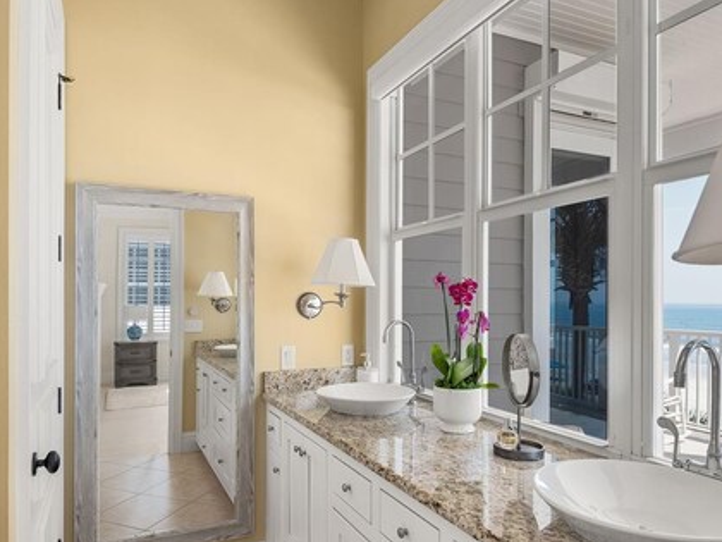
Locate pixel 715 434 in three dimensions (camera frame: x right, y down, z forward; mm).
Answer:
(793, 369, 1181)

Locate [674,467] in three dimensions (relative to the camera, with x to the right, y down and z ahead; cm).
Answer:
(73, 46, 122)

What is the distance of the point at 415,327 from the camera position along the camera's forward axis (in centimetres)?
273

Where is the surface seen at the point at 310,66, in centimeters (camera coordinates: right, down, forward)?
(-27, -107, 282)

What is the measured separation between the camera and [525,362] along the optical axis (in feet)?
5.25

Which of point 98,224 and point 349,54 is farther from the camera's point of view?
point 349,54

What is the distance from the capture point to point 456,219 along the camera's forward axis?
237 centimetres

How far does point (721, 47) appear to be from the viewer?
4.78 feet

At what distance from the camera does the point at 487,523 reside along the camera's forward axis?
3.41 feet

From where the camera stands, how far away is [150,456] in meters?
2.33

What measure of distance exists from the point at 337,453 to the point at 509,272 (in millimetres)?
1263

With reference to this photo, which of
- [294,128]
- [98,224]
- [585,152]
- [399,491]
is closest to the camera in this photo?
[399,491]

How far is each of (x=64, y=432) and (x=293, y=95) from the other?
193 centimetres

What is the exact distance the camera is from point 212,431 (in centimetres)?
248

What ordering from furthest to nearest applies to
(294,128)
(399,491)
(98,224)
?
(294,128) > (98,224) > (399,491)

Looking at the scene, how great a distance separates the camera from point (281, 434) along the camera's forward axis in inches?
91.1

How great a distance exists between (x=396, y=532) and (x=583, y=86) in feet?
5.08

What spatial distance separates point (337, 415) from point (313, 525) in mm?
422

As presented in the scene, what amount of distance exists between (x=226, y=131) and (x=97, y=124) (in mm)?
572

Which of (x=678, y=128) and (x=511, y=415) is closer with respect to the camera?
(x=678, y=128)

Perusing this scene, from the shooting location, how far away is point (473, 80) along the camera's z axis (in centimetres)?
228

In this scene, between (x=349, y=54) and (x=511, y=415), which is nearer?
(x=511, y=415)

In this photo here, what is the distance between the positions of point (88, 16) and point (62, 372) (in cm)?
155
